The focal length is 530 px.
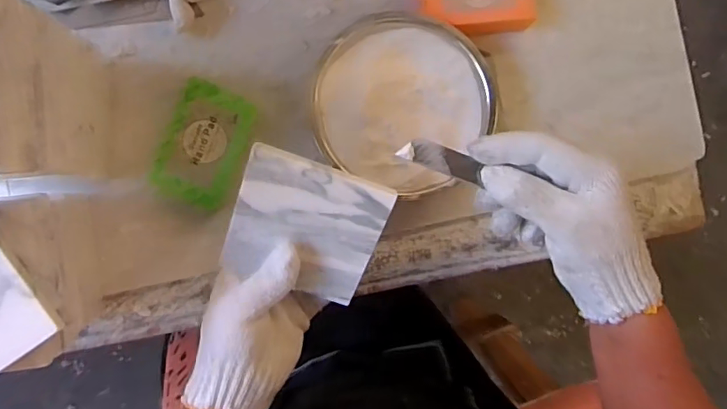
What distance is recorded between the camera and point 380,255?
17.99 inches

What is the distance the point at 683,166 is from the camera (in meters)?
0.50

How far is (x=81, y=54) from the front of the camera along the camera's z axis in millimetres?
378

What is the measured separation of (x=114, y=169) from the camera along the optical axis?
438 millimetres

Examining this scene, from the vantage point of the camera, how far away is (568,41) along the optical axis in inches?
18.68

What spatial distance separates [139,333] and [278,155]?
9.07 inches

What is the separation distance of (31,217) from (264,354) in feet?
0.57

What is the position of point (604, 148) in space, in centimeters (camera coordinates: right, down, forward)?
(21.9, -5.1, 47.9)

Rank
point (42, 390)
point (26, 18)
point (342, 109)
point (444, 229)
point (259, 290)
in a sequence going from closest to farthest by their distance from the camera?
point (26, 18) < point (259, 290) < point (342, 109) < point (444, 229) < point (42, 390)

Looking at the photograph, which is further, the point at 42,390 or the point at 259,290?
the point at 42,390

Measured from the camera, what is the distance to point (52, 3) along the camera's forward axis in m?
0.43

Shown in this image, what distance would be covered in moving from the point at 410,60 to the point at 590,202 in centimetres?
18.8

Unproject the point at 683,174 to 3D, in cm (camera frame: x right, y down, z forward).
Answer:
(30.7, -2.9, 50.7)

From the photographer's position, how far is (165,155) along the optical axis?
418 mm

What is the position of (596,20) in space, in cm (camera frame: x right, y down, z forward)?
(21.0, -16.6, 47.7)

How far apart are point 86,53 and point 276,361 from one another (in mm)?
265

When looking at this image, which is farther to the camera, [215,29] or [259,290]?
[215,29]

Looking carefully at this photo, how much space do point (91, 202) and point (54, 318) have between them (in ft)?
0.49

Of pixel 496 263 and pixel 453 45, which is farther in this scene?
pixel 496 263

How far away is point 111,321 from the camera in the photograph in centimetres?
44.9

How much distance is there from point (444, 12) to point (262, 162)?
21.6 cm

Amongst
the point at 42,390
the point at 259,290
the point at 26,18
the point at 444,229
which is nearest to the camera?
the point at 26,18

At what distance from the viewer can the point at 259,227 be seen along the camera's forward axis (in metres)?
0.37
